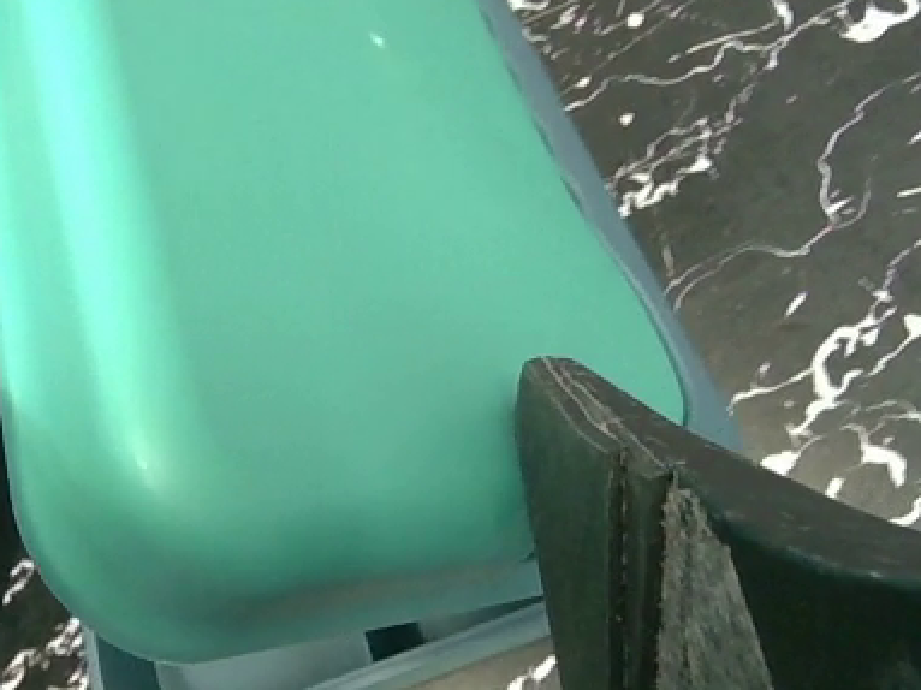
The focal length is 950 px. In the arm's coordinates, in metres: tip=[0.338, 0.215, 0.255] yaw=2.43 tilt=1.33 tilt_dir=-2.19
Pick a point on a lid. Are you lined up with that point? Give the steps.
Lid: at (258, 162)
Spot straight below the gripper: (279, 372)
Gap right in the picture ≈ 0.004 m
Gap up in the picture ≈ 0.027 m
Picture right, in the arm's axes = (cos(yaw), sin(yaw)) = (cos(2.43), sin(2.43)) = (-0.757, 0.653)
Picture up, in the arm's axes = (-sin(yaw), cos(yaw)) = (-0.653, -0.757)
Move = gap right × picture right + gap up × picture up = 0.004 × (-0.757, 0.653) + 0.027 × (-0.653, -0.757) = (-0.021, -0.018) m
New position = tip + move = (0.338, 0.215) + (-0.021, -0.018) = (0.317, 0.197) m
Length of the move = √((-0.021)² + (-0.018)²) = 0.028 m
Lined up (within 0.02 m)? 0.028 ≥ 0.02, so no
